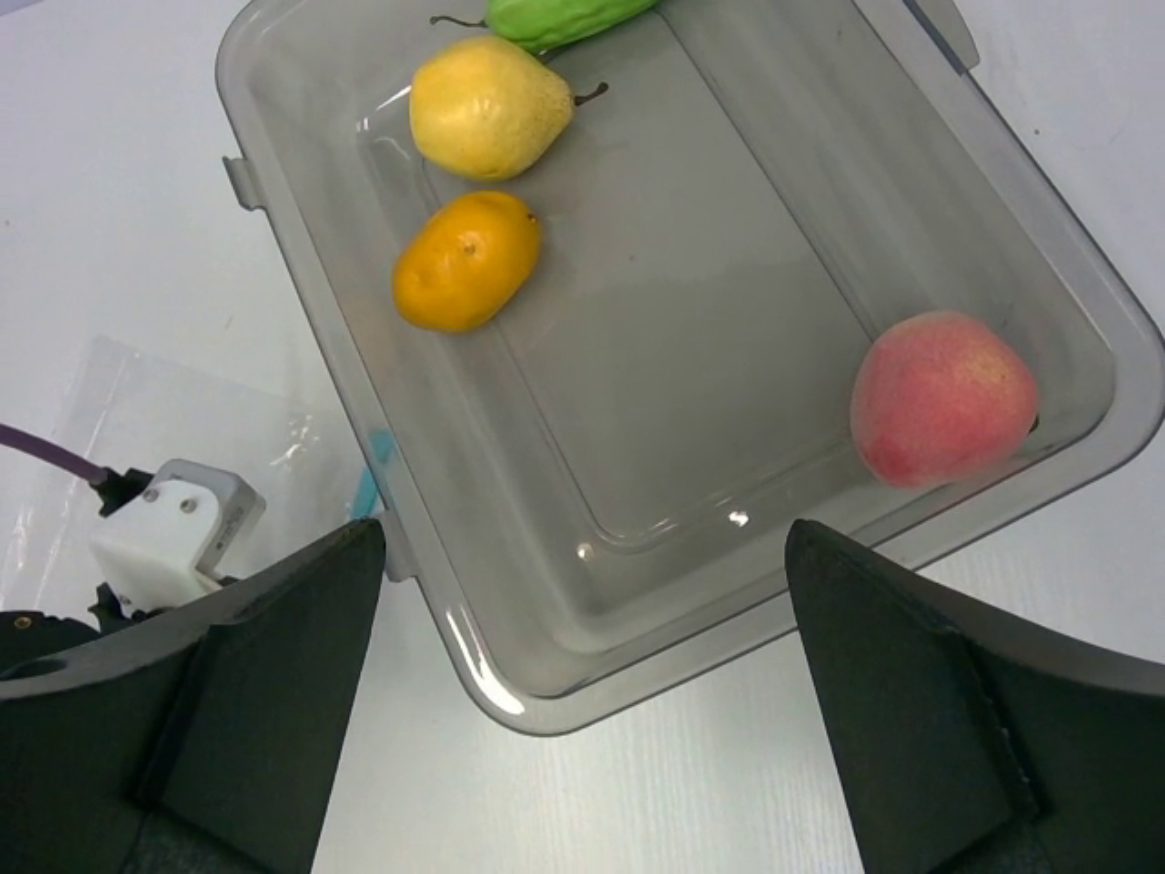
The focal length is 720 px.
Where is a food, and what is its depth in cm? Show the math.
Position in the image: (943, 396)
Opposite edges: (901, 325), (975, 473)
Size in pixels = √((975 - 901)² + (473 - 325)²) = 165 px
Real size ≈ 7.0 cm
Distance from the camera = focal length · real size / size in pixels = 720 · 7.0 / 165 = 30.5 cm
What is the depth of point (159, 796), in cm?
7.3
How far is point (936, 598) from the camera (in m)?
0.099
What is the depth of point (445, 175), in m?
0.448
